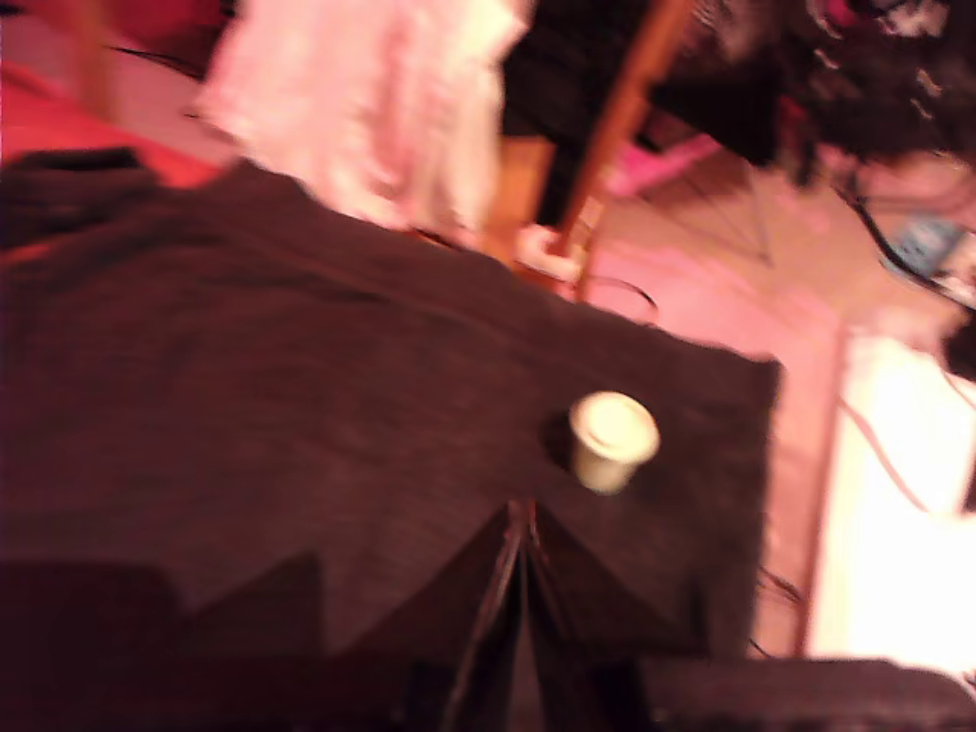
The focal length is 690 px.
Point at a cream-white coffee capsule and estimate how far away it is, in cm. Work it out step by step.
Position in the image: (610, 441)
Edges: (574, 470), (640, 404)
Size in pixels = √((640 - 574)² + (470 - 404)²) = 93 px
True size ≈ 4.5 cm
Depth = focal length × true size / size in pixels = 690 × 4.5 / 93 = 33.4 cm
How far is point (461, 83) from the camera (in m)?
0.519
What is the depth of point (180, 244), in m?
0.433
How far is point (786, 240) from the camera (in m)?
1.900
